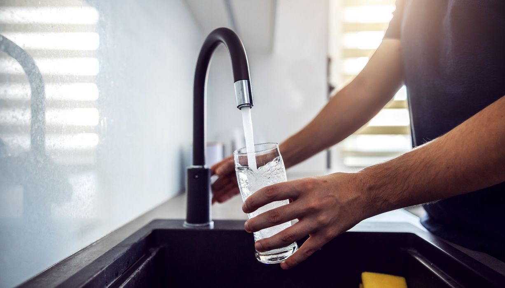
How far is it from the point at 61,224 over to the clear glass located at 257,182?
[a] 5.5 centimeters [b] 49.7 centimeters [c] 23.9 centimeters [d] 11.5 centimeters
[c] 23.9 centimeters
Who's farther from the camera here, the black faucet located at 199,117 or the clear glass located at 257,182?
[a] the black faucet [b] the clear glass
[a] the black faucet
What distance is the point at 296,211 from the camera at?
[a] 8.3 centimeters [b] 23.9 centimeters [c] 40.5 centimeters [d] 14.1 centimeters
[c] 40.5 centimeters
